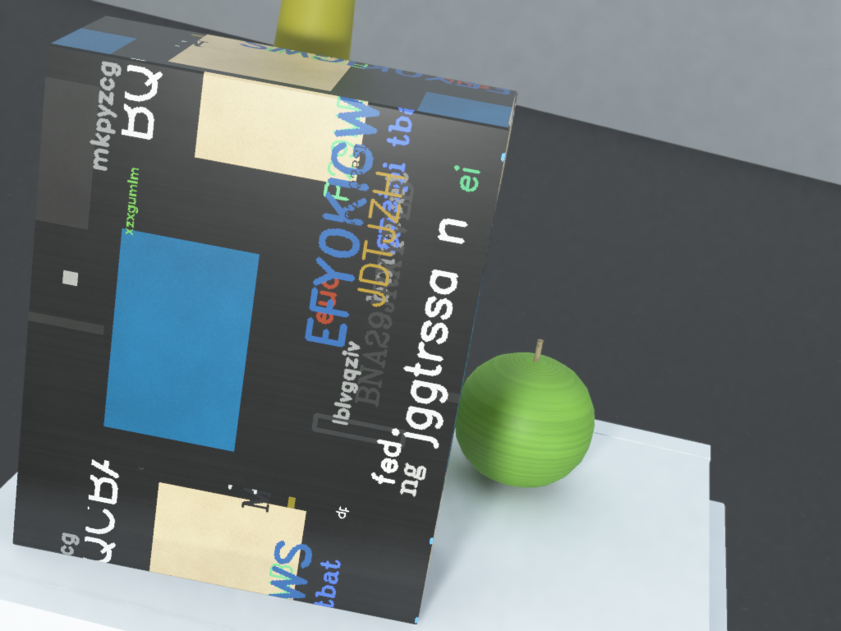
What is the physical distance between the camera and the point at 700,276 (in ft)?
9.810

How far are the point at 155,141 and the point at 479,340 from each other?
77.82 inches

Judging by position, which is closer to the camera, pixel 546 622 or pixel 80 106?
pixel 80 106

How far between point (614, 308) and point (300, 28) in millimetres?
2182

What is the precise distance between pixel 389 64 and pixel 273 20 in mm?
393

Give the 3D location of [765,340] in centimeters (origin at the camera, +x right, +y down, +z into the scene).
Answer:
(63.2, 4.6, 269.4)

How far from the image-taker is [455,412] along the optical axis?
1.714 feet

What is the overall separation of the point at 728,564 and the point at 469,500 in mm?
1303

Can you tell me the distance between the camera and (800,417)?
237.7cm

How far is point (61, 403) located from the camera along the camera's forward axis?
538mm

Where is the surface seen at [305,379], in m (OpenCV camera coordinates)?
(-0.041, 0.023, 0.524)

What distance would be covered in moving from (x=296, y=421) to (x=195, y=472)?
4.4 centimetres

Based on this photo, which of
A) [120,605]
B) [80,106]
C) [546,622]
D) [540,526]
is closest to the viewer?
[80,106]

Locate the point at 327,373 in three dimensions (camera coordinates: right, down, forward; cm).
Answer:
(-3.3, 2.1, 52.2)

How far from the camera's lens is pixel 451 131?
1.600 ft

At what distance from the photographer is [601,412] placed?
2.266m

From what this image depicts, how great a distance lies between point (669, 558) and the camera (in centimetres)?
63.5

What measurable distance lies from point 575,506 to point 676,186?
305.7 cm

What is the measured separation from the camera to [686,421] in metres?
2.289

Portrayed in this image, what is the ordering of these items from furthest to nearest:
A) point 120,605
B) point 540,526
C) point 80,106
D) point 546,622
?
1. point 540,526
2. point 546,622
3. point 120,605
4. point 80,106

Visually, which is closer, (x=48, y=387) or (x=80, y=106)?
(x=80, y=106)

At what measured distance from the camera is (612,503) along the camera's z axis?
67.4cm

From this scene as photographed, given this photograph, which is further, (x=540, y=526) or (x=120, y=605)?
(x=540, y=526)
